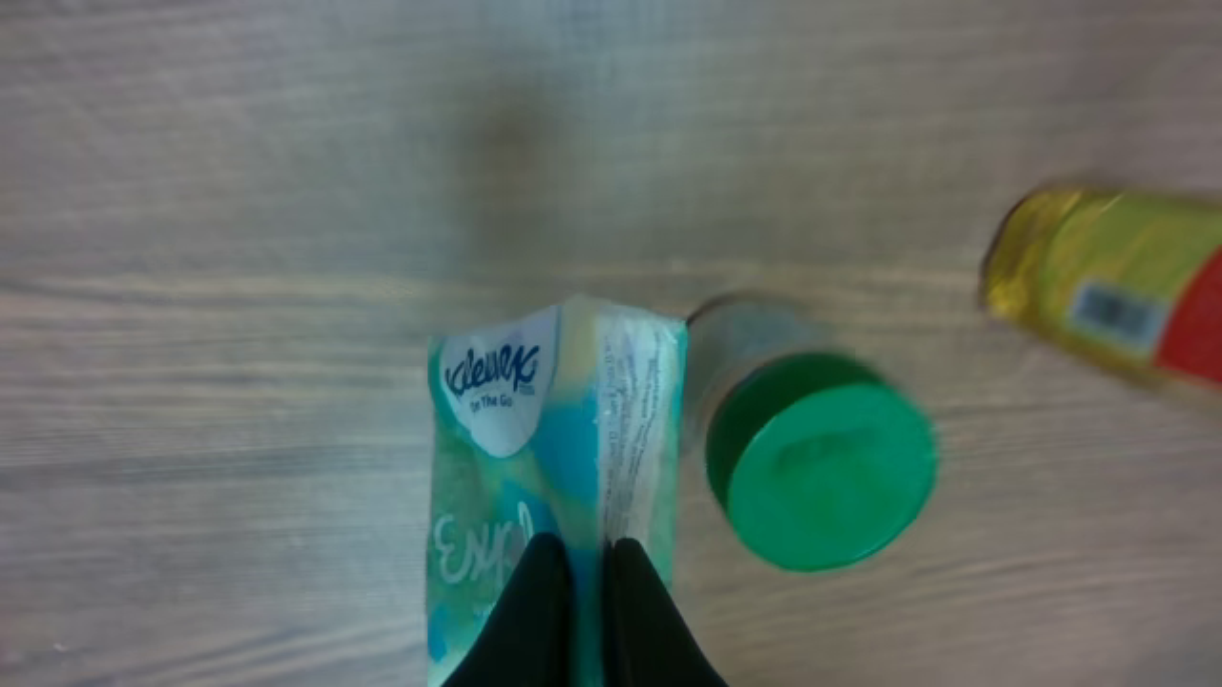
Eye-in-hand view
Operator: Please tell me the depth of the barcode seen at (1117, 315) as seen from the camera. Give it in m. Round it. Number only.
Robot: 0.20
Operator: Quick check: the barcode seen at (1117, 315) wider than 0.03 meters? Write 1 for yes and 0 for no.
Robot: 0
